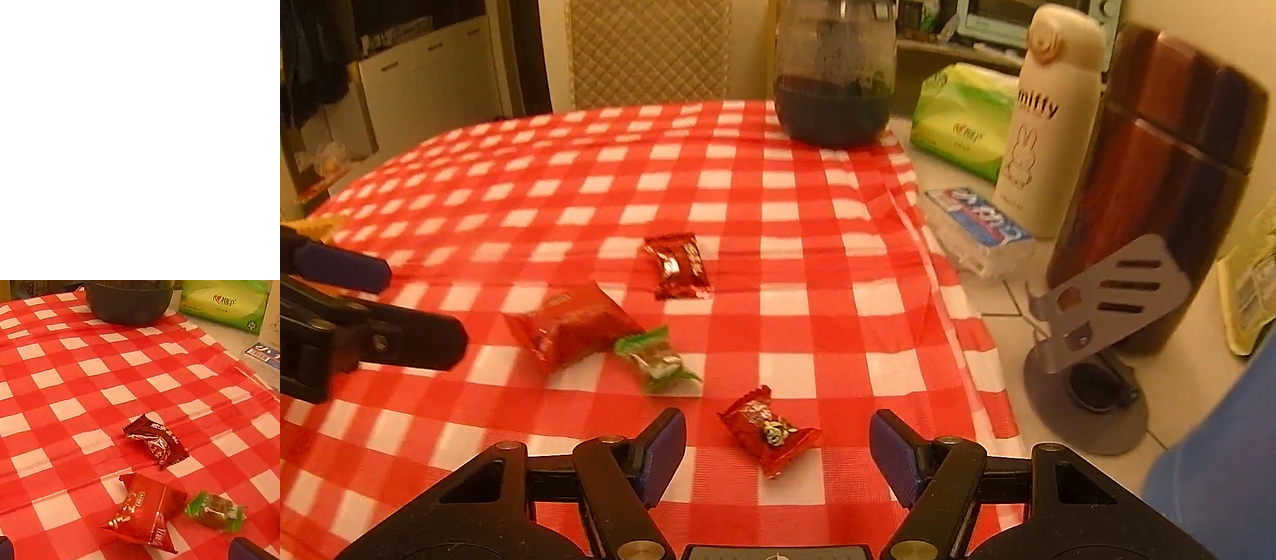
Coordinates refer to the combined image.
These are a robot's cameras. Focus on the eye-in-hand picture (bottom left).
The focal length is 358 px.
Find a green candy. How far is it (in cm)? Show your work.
Position in the image: (215, 511)
Endpoints: (186, 501), (243, 522)
Span in pixels = √((243 - 186)² + (522 - 501)²) = 61 px
True span ≈ 4.4 cm
Distance from the camera = focal length × true span / span in pixels = 358 × 4.4 / 61 = 25.8 cm
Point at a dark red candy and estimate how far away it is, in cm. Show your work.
Position in the image: (156, 442)
Endpoints: (133, 420), (180, 462)
Span in pixels = √((180 - 133)² + (462 - 420)²) = 63 px
True span ≈ 5.4 cm
Distance from the camera = focal length × true span / span in pixels = 358 × 5.4 / 63 = 30.7 cm
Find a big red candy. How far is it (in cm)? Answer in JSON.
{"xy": [146, 515], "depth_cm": 22.0}
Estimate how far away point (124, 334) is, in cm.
45.2
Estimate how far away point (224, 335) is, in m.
0.492
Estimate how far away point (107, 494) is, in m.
0.264
